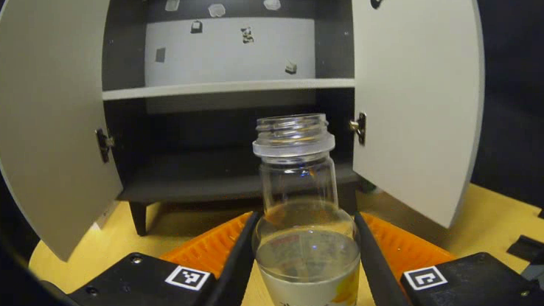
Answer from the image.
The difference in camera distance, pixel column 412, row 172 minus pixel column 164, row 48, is -0.247 m.
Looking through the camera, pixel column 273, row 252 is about 0.121 m away.
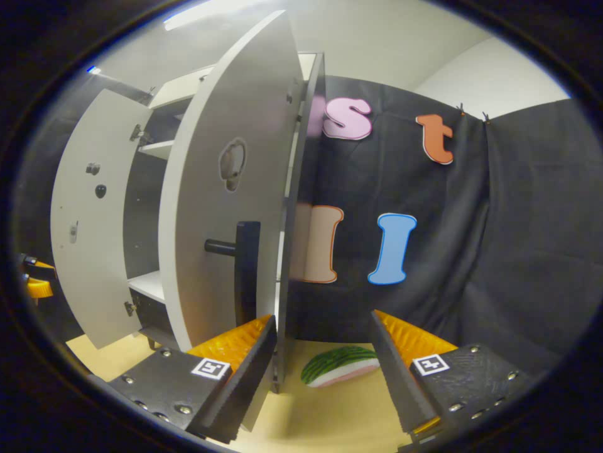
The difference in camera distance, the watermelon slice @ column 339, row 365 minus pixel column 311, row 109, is 0.149 m.
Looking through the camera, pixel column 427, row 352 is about 0.068 m away.
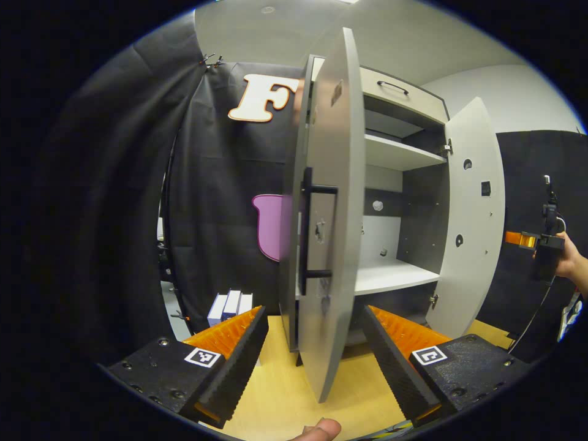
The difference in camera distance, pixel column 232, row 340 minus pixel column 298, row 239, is -0.287 m.
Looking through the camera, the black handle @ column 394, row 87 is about 0.409 m away.
